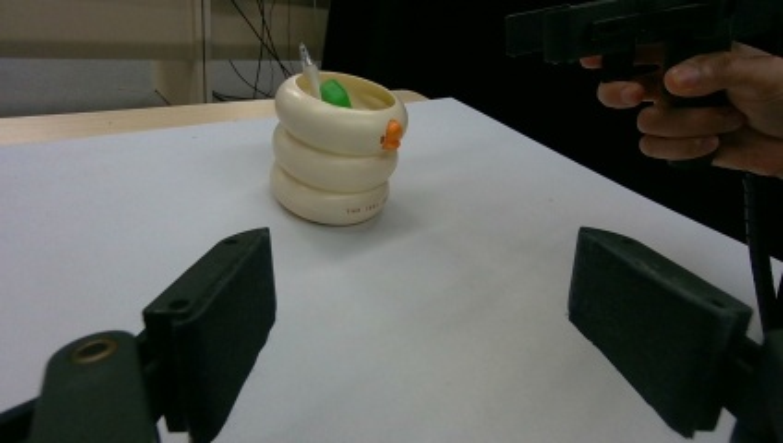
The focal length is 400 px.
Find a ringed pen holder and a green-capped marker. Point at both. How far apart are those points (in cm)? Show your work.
Ringed pen holder: pixel (338, 135), depth ≈ 27.6 cm
Green-capped marker: pixel (333, 91), depth ≈ 28.2 cm
Difference across the image ≈ 3.3 cm
Depth difference = 28.2 - 27.6 = 0.6 cm
Straight-line distance = sqrt(difference across the image^2 + depth difference^2) = sqrt(3.3^2 + 0.6^2) = 3.4 cm
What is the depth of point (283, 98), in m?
0.286
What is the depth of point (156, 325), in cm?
6.3
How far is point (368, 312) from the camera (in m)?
0.264
